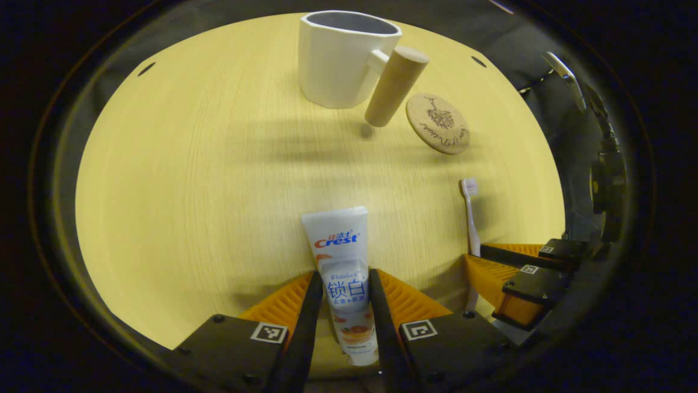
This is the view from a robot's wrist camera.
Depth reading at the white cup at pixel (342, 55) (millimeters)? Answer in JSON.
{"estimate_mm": 99}
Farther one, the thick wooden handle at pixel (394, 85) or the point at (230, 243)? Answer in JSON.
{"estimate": "point at (230, 243)"}
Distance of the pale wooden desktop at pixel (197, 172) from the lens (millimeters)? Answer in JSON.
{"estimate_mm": 132}
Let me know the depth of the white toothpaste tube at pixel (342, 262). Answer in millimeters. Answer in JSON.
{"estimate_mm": 122}
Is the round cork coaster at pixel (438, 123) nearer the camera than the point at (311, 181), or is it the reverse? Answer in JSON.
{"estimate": "point at (311, 181)"}
